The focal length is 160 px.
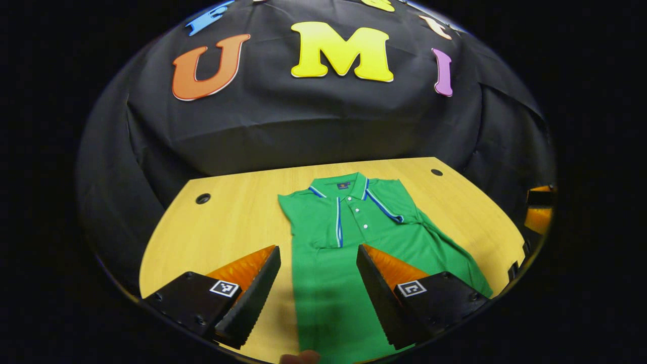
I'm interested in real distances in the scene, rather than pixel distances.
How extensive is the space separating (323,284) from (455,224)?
345mm

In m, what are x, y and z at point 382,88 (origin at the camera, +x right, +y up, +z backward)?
(0.200, 0.357, -0.414)

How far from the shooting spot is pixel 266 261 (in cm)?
10.8

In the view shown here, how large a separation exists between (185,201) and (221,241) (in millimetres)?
252

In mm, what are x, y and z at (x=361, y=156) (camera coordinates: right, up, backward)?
(142, 116, -565)

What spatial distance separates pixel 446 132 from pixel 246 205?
2.792 ft

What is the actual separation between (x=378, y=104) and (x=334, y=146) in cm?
22.6

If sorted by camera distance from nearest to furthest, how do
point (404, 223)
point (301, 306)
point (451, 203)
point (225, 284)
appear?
point (225, 284) < point (301, 306) < point (404, 223) < point (451, 203)

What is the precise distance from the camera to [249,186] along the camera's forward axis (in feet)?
1.471

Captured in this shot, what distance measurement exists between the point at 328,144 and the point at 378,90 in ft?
0.906

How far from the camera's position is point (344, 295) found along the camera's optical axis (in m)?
0.181

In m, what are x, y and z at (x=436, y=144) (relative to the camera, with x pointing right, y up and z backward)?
(0.527, 0.207, -0.581)

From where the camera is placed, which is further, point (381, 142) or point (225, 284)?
point (381, 142)

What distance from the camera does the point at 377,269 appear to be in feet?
0.313

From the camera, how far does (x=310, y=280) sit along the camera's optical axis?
0.205m

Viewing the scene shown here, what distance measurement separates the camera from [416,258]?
225mm

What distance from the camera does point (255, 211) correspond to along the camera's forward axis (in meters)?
0.357

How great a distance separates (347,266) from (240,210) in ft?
0.939

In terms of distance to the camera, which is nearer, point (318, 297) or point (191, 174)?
point (318, 297)

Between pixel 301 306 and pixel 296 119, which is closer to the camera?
pixel 301 306

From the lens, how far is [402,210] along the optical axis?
0.337 metres

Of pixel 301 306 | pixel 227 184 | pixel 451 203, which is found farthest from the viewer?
pixel 227 184

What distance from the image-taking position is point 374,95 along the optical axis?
16.80 inches
